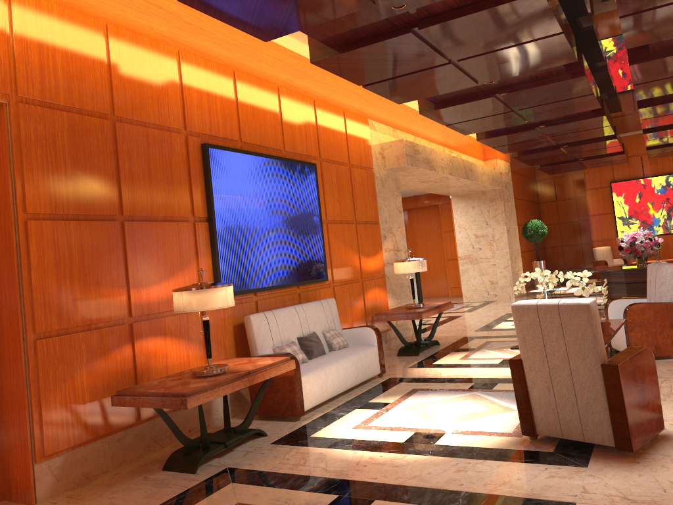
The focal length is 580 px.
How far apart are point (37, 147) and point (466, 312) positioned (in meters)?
9.86

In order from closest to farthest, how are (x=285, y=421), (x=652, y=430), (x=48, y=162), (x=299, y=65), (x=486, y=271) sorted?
(x=652, y=430) < (x=48, y=162) < (x=285, y=421) < (x=299, y=65) < (x=486, y=271)

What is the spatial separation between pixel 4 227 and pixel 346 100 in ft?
17.6

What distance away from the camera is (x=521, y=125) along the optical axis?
10.2 meters

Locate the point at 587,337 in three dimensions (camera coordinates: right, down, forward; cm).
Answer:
(152, 66, 354)

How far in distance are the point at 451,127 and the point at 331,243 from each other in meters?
3.23

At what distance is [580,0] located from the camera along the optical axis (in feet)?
23.0

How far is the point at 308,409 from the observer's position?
523 cm

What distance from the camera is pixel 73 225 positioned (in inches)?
165

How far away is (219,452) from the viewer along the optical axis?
443 centimetres

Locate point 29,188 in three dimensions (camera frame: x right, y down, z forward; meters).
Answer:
(-2.07, -0.27, 3.92)

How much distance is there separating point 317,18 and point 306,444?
10.9 ft

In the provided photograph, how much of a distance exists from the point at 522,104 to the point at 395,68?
2980 mm

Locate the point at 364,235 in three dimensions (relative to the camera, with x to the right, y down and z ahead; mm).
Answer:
(395, 83, 8232)

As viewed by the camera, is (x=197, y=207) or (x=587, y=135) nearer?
(x=197, y=207)

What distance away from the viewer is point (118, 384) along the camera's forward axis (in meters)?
4.36

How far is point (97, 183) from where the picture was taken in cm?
441

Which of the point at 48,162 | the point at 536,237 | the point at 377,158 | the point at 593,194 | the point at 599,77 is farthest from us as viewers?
the point at 593,194

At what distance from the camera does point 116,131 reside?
463 cm

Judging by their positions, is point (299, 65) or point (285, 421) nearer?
point (285, 421)

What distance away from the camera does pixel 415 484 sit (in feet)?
11.2

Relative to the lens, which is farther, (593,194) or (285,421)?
(593,194)

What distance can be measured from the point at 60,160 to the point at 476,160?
11.4m
